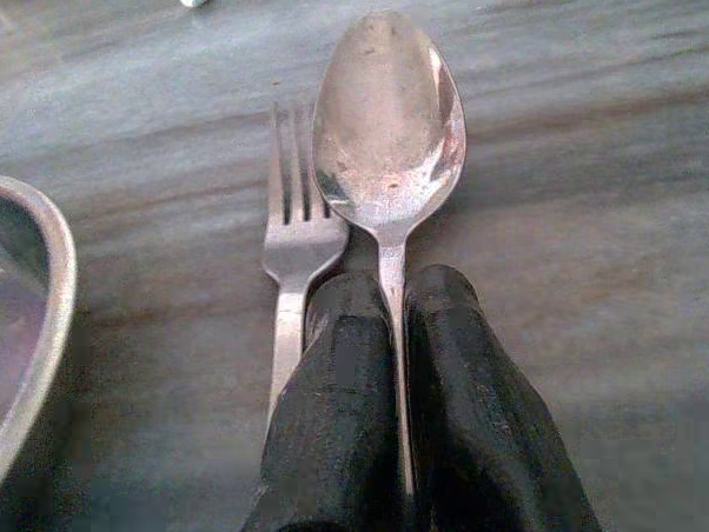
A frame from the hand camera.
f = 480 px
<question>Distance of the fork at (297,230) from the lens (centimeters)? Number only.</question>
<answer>11.9</answer>
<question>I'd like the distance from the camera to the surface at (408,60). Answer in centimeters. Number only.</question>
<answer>12.4</answer>
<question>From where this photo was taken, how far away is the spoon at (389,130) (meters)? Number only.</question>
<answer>0.124</answer>
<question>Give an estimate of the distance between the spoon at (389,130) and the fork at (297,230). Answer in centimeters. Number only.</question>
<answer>3.6</answer>
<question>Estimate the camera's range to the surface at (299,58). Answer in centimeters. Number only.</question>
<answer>17.3</answer>
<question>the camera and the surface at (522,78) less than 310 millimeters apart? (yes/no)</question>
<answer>yes</answer>
